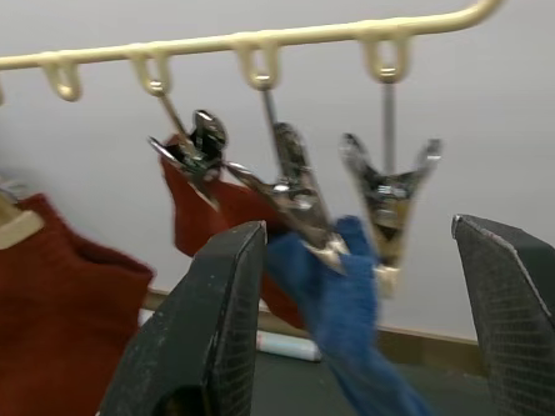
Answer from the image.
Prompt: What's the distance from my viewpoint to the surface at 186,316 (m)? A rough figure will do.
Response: 0.07 metres

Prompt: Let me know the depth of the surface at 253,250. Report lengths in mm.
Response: 93 millimetres

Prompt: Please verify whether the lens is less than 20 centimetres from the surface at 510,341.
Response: Yep

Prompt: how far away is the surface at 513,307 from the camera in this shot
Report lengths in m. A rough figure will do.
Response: 0.08 metres

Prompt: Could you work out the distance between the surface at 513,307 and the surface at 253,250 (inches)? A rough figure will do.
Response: 2 inches

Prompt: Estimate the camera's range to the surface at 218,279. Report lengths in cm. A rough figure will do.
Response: 8 centimetres

